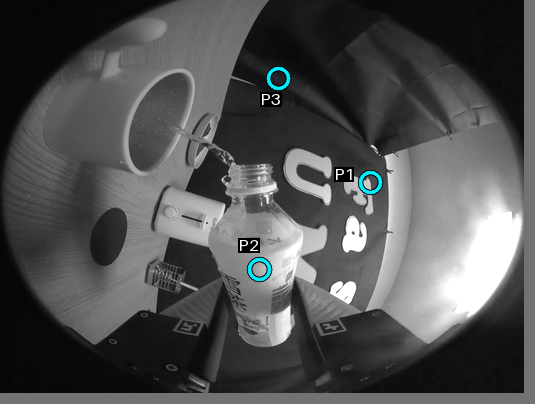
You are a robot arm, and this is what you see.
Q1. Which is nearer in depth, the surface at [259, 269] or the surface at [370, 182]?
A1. The surface at [259, 269]

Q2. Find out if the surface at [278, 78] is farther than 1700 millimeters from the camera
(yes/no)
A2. No

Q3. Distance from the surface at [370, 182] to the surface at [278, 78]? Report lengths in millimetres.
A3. About 974 millimeters

